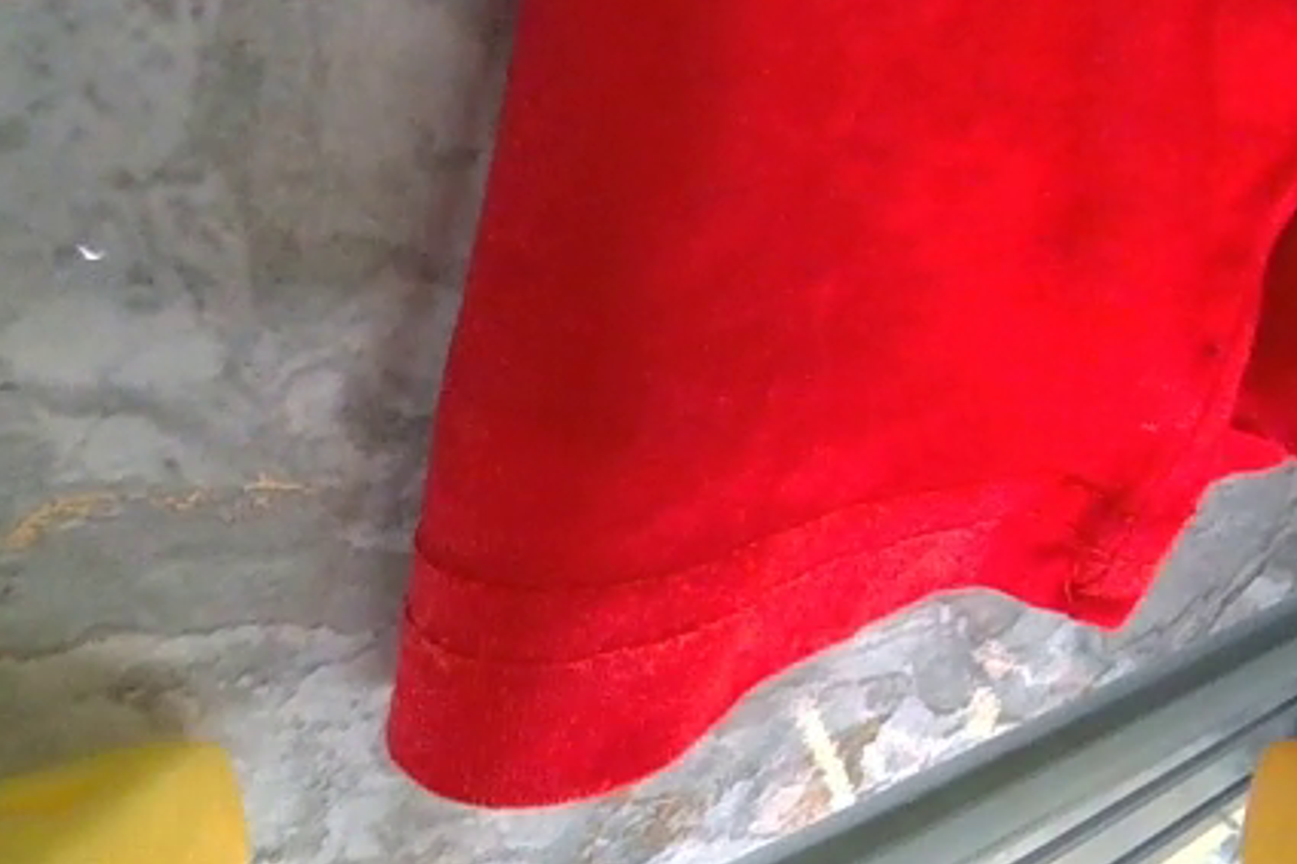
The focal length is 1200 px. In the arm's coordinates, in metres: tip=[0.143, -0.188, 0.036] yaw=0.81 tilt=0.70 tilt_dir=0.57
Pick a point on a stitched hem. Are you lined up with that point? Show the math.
Stitched hem: pixel (740, 618)
Spot straight below the gripper: (626, 687)
Error right in the image ≈ 0.013 m
Error up in the image ≈ -0.001 m
Image right, in the arm's axes = (cos(yaw), sin(yaw)) = (cos(0.81), sin(0.81)) = (0.689, 0.724)
Image up, in the arm's axes = (-sin(yaw), cos(yaw)) = (-0.724, 0.689)
Move = error right × image right + error up × image up = 0.013 × (0.689, 0.724) + (-0.001) × (-0.724, 0.689) = (0.010, 0.009) m
New position = tip + move = (0.143, -0.188) + (0.010, 0.009) = (0.153, -0.179) m
Distance to move = √(0.010² + 0.009²) = 0.013 m
Lined up (within 0.02 m)? 0.013 < 0.02, so yes
